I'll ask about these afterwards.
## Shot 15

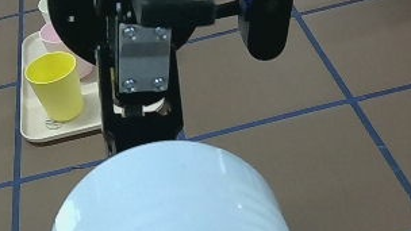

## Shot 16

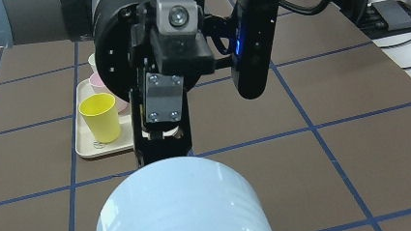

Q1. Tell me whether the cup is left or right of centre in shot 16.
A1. Left.

